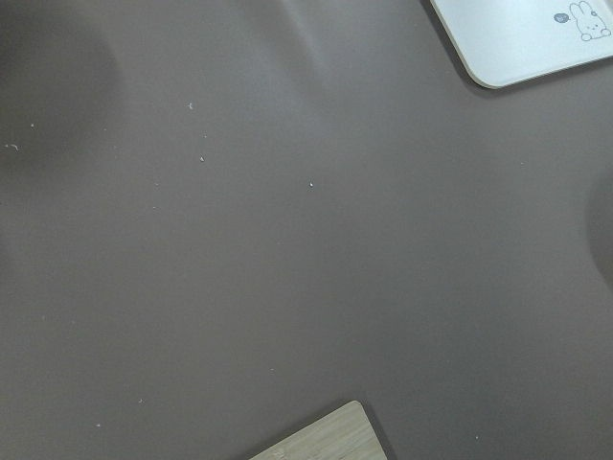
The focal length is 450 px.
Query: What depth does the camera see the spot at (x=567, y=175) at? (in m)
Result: About 0.551 m
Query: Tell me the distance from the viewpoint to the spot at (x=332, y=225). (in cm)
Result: About 46.1 cm
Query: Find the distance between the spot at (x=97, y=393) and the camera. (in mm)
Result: About 370 mm
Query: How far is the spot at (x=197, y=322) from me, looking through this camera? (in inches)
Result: About 15.9 in
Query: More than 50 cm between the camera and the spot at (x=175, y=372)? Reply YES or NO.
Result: NO
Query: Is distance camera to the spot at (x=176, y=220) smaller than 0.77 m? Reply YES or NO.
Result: YES
